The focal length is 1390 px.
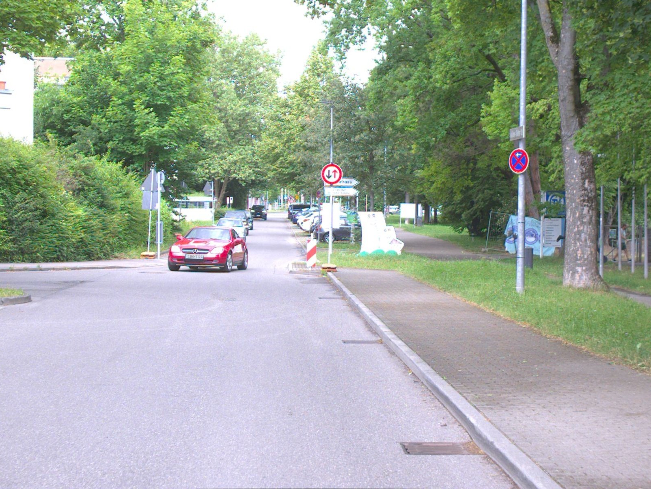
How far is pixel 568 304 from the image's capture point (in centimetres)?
2136

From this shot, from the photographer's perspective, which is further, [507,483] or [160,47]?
[160,47]

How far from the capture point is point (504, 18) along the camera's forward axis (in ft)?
97.1

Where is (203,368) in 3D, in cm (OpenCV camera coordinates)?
(-127, 129, 1459)

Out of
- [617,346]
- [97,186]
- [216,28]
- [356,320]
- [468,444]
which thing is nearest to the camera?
[468,444]

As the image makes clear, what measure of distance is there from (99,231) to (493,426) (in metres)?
33.3

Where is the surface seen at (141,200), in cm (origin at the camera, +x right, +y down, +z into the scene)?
(-631, -151, 4775)

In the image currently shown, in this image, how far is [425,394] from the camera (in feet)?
41.3

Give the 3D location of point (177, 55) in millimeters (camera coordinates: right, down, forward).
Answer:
(-6497, -8206, 60926)

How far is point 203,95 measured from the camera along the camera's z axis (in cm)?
6299

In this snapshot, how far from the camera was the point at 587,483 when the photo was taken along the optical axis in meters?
7.66

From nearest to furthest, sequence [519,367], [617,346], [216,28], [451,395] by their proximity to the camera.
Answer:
[451,395]
[519,367]
[617,346]
[216,28]

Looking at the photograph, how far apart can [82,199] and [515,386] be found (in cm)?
3118

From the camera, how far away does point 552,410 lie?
35.0 ft

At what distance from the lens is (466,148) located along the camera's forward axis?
213 ft

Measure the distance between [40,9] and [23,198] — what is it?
13.0m

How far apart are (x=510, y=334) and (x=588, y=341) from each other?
178 cm

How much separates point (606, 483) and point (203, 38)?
56.1 m

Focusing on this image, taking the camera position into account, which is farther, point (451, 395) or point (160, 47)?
point (160, 47)

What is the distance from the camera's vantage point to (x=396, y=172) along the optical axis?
55555 mm

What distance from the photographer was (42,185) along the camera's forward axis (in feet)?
128

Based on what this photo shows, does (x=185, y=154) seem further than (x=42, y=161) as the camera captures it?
Yes

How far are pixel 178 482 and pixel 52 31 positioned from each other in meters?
20.9
